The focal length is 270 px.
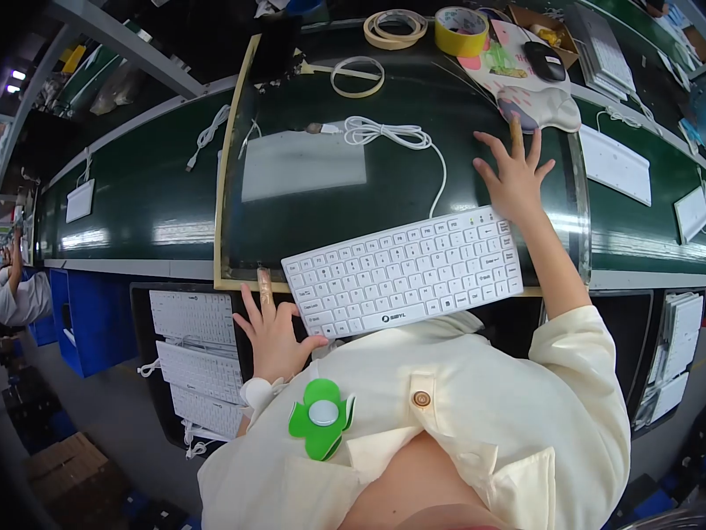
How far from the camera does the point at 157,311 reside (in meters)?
0.582

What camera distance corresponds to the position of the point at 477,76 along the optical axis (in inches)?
12.49

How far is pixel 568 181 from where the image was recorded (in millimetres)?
310

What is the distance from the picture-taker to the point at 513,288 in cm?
31.5

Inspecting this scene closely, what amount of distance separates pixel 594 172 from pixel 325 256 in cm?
56.0

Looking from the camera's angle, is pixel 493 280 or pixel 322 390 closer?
pixel 322 390

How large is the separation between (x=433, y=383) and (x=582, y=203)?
36.6cm

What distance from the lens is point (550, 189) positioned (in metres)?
0.315

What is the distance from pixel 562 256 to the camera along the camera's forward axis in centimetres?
26.2

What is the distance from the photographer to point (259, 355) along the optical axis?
31.3cm

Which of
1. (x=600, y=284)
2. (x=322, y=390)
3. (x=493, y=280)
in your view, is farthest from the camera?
(x=600, y=284)

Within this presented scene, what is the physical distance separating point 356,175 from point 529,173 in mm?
274

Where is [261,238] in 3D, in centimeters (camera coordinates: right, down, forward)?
(-13.4, -3.8, 38.6)

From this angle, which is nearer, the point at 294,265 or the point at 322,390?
the point at 322,390

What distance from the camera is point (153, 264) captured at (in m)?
0.541

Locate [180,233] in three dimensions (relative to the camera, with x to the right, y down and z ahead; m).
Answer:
(-0.391, -0.070, 0.524)

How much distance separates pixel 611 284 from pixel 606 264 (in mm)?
48

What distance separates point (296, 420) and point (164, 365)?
633 millimetres

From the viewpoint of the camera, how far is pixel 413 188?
1.289ft

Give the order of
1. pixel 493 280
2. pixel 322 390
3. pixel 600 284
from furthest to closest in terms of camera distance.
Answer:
1. pixel 600 284
2. pixel 493 280
3. pixel 322 390

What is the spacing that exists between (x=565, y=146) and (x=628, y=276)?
13.49 inches

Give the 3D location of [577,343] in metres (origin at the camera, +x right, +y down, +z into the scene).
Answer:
(0.250, 0.089, 0.220)

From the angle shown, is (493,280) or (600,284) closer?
(493,280)
